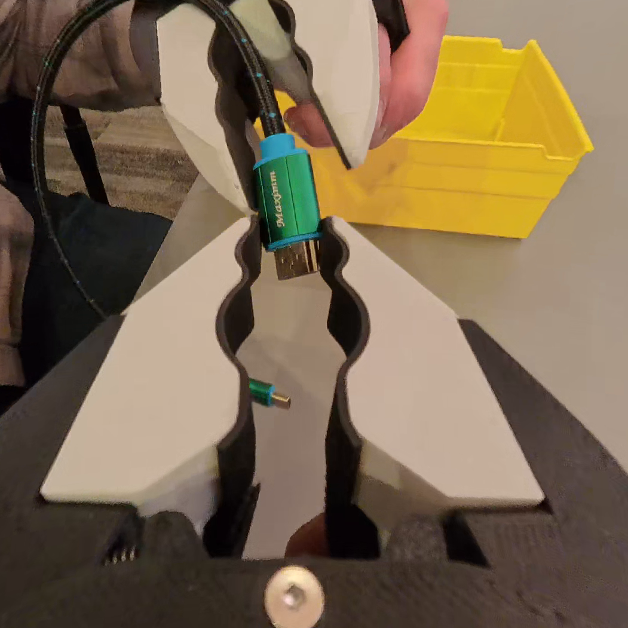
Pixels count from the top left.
**Question:** distance from camera to the spot at pixel (238, 409)? In mm, please.
**Answer:** 77

**Question:** Can you tell me whether the spot at pixel (625, 278) or the spot at pixel (507, 523) is closer to the camera?
**Answer:** spot at pixel (507, 523)

**Question:** In three-dimensional space, how far apart are the yellow plastic bin located at (495, 168) and the grey table located at (588, 317)? In mm, please.
**Answer:** 139

**Question:** Determine whether the yellow plastic bin located at (495, 168) is positioned at a distance of less than 160 mm from the camera. (yes/no)
**Answer:** no

**Question:** please estimate depth for the grey table located at (588, 317)
In mm, please.
**Answer:** 396

**Question:** i need the depth for the spot at pixel (449, 261)
In mm, please.
**Answer:** 429

**Question:** Which one is less deep in the scene, the spot at pixel (22, 463) or the spot at pixel (51, 332)?
**Answer:** spot at pixel (22, 463)

**Question:** I want to know how far the spot at pixel (527, 281) is from the camera. In mm, please.
**Answer:** 418

